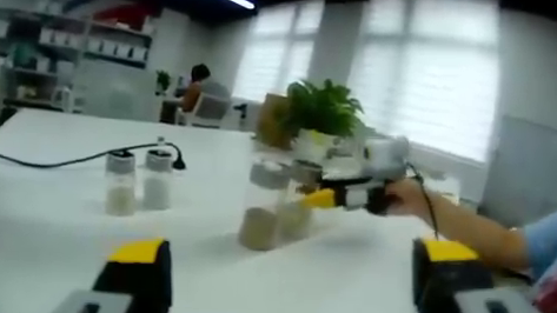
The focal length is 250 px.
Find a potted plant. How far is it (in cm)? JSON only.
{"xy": [318, 114], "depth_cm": 105.8}
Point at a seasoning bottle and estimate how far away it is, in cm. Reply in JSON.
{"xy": [119, 161], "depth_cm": 27.6}
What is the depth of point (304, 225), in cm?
38.7
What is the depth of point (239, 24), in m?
4.628
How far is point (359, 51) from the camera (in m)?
2.814
